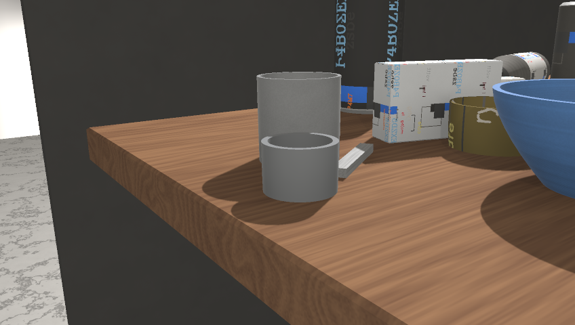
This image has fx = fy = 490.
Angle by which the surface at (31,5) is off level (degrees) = 90
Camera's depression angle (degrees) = 15
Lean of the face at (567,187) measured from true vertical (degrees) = 40
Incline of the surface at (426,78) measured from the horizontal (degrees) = 90
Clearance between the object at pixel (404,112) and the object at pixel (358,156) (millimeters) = 27
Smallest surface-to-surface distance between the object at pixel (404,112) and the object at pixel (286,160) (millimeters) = 99
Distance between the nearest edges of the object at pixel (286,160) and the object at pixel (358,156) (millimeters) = 9
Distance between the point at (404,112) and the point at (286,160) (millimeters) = 146
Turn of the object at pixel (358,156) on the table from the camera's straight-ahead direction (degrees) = 23
